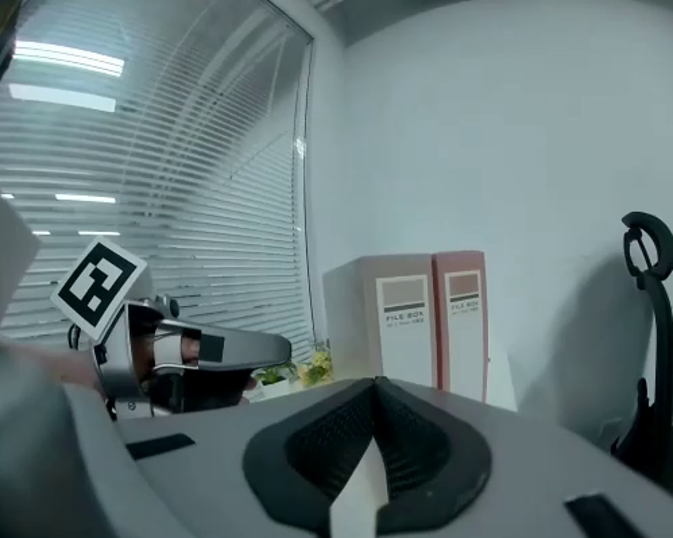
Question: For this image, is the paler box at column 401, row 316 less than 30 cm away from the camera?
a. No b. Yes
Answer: b.

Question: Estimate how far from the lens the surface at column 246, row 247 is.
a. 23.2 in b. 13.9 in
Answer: a.

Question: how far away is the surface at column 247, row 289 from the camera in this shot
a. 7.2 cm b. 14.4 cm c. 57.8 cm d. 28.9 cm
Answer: c.

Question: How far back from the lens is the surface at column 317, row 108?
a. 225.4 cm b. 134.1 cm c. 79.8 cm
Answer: c.

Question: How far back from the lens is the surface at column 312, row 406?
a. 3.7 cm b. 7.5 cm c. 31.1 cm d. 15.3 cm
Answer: b.

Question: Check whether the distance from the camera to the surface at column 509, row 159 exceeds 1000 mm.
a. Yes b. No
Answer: b.

